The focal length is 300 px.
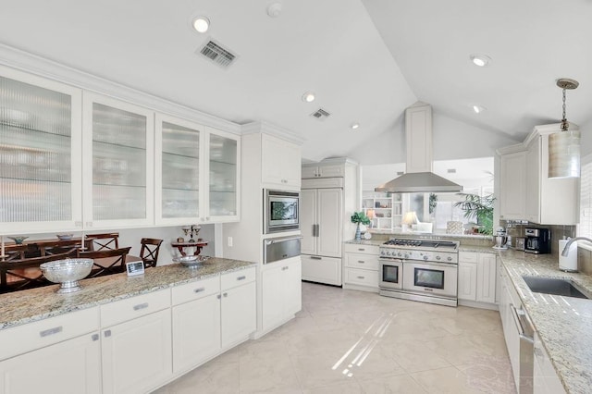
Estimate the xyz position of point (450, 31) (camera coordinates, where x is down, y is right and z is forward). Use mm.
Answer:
(-1317, 1228, 2391)

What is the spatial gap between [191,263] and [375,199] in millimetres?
7721

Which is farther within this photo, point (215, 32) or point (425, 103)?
point (425, 103)

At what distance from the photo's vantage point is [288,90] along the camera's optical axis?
3213mm

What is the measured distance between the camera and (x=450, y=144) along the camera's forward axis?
5.05 m

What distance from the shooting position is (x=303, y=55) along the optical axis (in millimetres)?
2828

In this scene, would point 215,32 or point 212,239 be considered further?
point 212,239

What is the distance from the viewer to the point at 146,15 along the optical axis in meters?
2.00

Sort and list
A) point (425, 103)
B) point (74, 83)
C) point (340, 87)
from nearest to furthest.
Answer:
point (74, 83) < point (340, 87) < point (425, 103)

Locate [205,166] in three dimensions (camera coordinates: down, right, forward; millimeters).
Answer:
(-315, -945, 3141)

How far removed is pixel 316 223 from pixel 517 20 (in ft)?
13.5

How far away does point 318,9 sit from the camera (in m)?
2.40

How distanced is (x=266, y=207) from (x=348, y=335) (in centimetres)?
175

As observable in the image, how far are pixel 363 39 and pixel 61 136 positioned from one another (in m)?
2.73

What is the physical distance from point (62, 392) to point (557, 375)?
2.56 m

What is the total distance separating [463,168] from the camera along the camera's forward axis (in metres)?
7.25

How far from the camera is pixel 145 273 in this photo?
2748mm

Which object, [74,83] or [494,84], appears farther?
[494,84]

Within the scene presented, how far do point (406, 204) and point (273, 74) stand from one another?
7.44m

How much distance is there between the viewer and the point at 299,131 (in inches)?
161

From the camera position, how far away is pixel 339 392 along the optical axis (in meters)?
2.42

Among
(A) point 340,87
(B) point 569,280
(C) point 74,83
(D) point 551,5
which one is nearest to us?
(D) point 551,5

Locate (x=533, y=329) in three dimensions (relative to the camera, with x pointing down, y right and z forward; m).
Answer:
(0.74, 1.33, 1.68)
